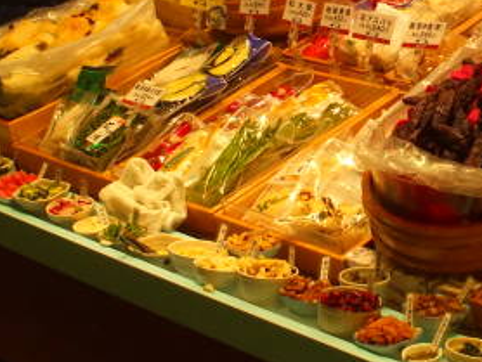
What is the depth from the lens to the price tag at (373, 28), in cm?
322.9
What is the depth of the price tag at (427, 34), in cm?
313.1
